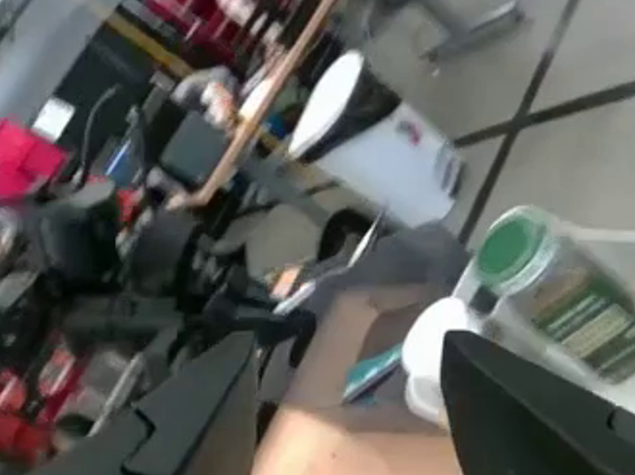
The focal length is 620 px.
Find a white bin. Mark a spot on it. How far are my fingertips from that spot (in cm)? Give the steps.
Where the fingertips would meet: pixel (347, 354), depth ≈ 10.9 cm
White bin: pixel (364, 135), depth ≈ 216.8 cm
Forward = object depth - fingertip depth = 216.8 - 10.9 = 205.9 cm
Right of the fingertips ≈ 25.8 cm
Down from the fingertips ≈ -41.3 cm
Total distance = sqrt(forward^2 + right^2 + down^2) = sqrt(205.9^2 + 25.8^2 + (-41.3)^2) = 211.6 cm
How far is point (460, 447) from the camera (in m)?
0.10
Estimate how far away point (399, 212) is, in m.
2.35
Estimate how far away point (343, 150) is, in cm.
217.1
